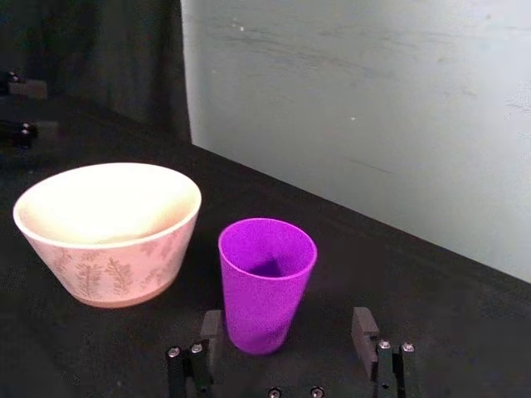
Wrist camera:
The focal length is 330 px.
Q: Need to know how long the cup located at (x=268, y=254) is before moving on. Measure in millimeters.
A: I'd guess 95 mm.
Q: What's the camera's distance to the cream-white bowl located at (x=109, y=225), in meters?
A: 0.316 m, roughly.
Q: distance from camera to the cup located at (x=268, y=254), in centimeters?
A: 25.3 cm from the camera.
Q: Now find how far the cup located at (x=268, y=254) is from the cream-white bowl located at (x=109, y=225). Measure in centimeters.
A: My estimate is 16.6 cm.
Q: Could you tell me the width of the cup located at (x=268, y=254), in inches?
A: Maybe 2.2 in.
